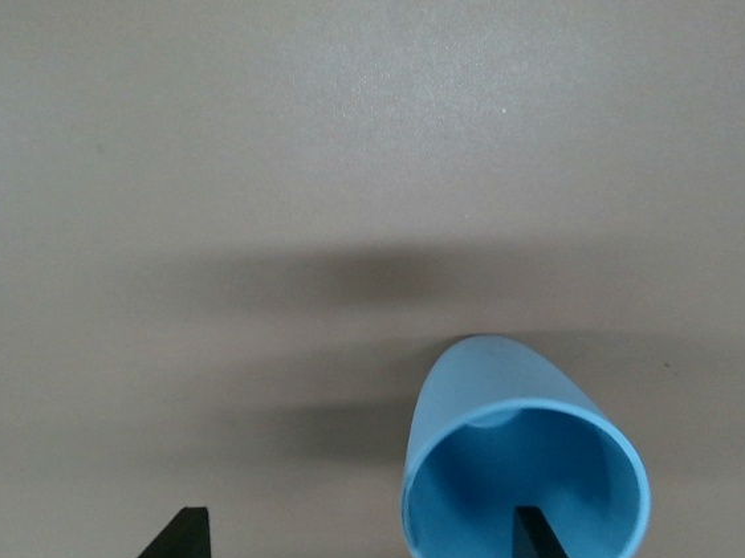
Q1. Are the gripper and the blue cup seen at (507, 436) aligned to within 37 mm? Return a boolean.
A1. false

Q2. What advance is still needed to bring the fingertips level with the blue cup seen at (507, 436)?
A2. approximately 3.8 in

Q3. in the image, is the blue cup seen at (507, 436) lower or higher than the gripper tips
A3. higher

